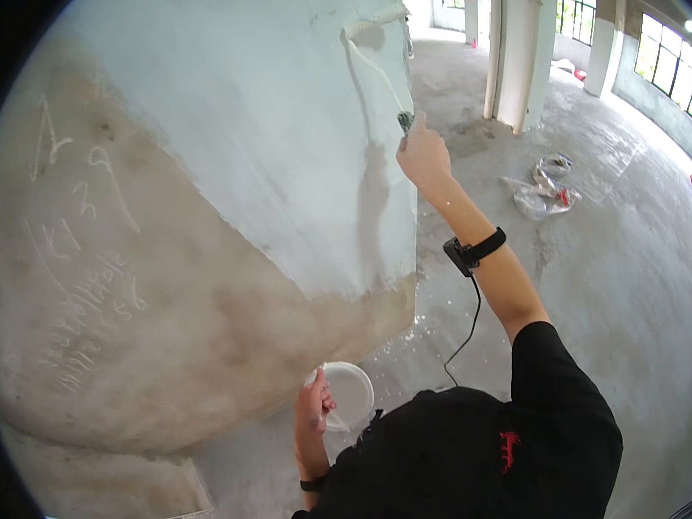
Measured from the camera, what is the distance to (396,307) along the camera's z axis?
49.11 inches

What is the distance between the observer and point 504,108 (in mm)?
2323

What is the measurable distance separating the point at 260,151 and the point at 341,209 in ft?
0.82

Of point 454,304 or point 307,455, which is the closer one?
point 307,455

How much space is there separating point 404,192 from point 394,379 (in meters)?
1.19

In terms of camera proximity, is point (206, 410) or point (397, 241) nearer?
point (397, 241)

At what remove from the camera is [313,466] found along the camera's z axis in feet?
1.18

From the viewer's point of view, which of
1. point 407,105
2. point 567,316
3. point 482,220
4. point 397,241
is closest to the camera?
point 482,220

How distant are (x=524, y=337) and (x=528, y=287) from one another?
0.240 feet

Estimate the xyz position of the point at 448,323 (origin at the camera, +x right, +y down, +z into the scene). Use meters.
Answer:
(0.656, 0.411, 1.580)

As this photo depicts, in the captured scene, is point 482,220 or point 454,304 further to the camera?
point 454,304

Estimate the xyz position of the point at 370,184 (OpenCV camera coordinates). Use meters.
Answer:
(0.054, -0.172, 0.591)

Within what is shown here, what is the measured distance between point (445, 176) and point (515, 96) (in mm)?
2840

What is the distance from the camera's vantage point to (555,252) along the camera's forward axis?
1.57m

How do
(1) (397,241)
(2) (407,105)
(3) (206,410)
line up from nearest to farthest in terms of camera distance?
(2) (407,105) → (1) (397,241) → (3) (206,410)

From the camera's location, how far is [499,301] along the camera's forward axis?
0.34 meters

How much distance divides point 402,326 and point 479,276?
1.18 m

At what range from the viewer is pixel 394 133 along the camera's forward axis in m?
0.52

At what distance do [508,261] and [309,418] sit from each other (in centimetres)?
42.1

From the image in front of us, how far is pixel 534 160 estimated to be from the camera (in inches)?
80.50

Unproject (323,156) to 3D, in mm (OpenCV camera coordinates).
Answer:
(-45, -192, 473)

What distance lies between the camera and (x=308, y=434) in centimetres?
39.6

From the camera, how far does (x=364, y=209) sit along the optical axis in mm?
643
